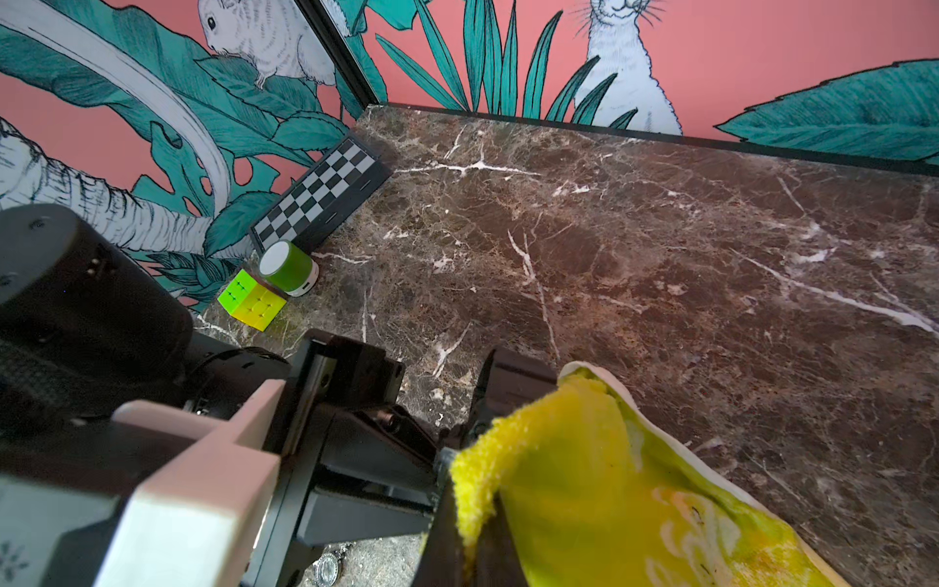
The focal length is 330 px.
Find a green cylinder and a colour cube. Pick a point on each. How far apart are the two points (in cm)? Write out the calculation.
Green cylinder: pixel (286, 267), depth ≈ 46.5 cm
Colour cube: pixel (251, 300), depth ≈ 47.1 cm
Offset in the image plane ≈ 6.9 cm
Depth offset = 47.1 - 46.5 = 0.6 cm
Total distance = √(offset in the image plane² + depth offset²) = √(6.9² + 0.6²) = 6.9 cm
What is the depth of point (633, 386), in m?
0.291
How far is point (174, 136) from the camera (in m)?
0.515
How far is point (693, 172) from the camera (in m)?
0.358
